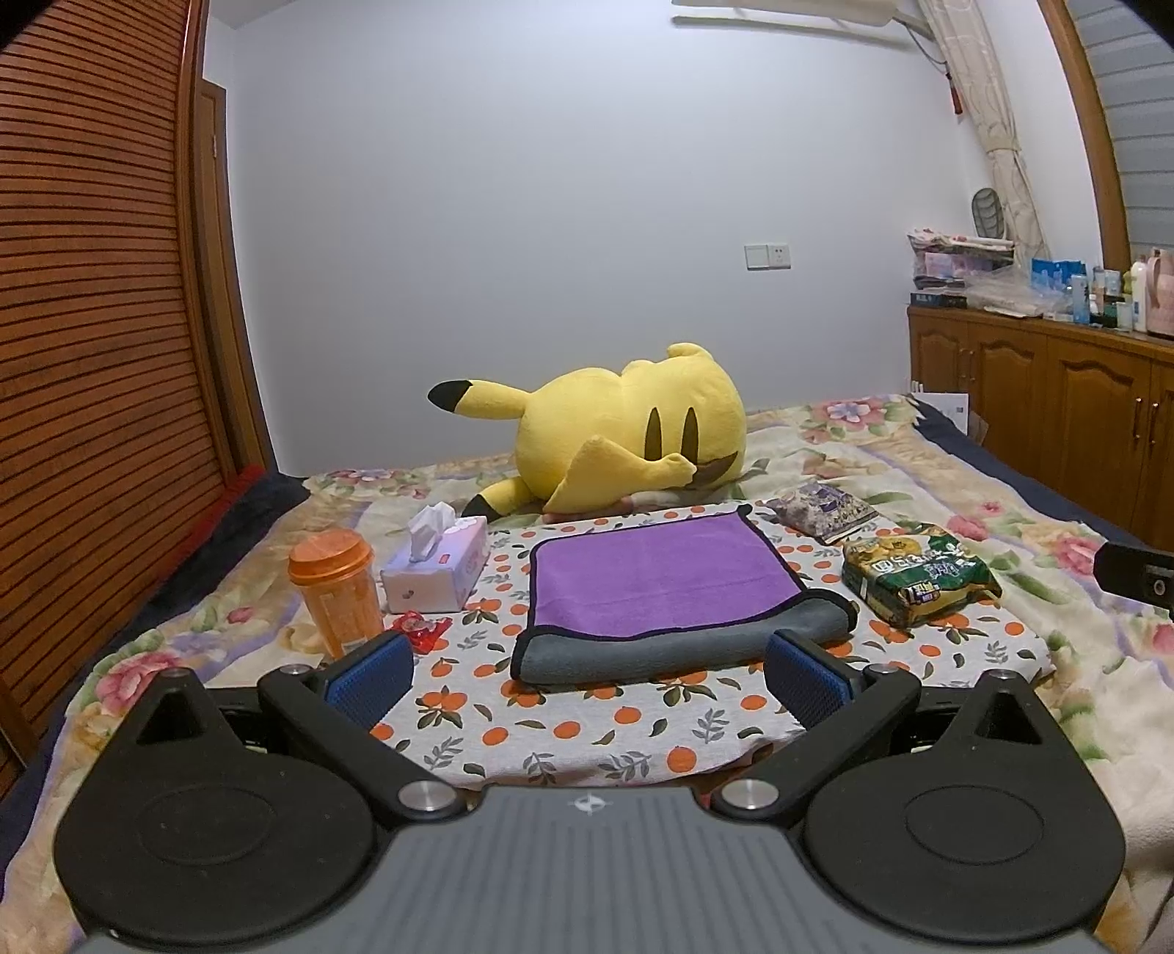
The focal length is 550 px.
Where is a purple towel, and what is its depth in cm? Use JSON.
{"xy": [698, 571], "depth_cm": 62.2}
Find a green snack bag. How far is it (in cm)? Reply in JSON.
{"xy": [919, 574], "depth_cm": 47.1}
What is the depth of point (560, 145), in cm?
163.6
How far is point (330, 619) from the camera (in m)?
0.453
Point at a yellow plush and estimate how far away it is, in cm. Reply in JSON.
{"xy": [601, 435], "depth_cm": 86.2}
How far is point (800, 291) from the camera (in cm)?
183.7
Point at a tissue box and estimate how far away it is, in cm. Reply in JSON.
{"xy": [438, 584], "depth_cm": 59.3}
